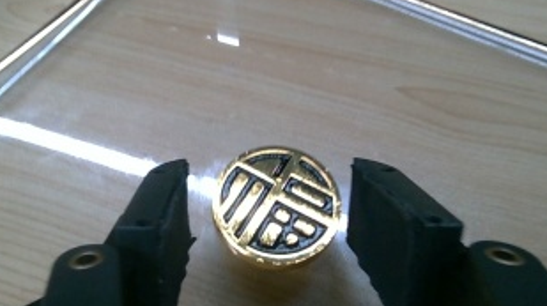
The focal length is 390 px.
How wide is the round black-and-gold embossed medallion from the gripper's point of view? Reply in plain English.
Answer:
The real width of the round black-and-gold embossed medallion is roughly 1.1 inches.
